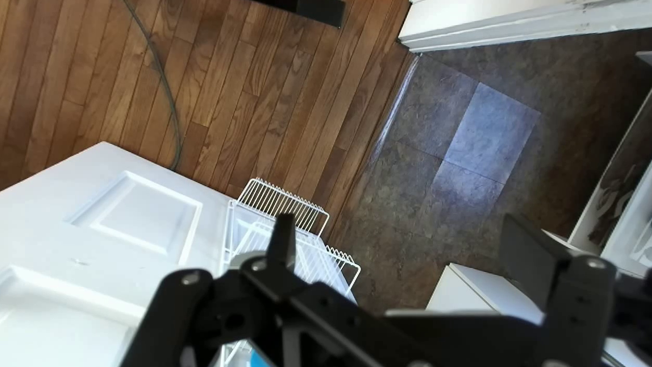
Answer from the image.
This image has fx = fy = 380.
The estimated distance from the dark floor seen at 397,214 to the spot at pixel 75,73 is 112.4 centimetres.
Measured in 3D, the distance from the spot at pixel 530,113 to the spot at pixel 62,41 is 155.0 centimetres.
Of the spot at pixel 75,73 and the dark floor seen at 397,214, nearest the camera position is the spot at pixel 75,73.
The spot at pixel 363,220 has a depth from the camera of 137.8 centimetres.
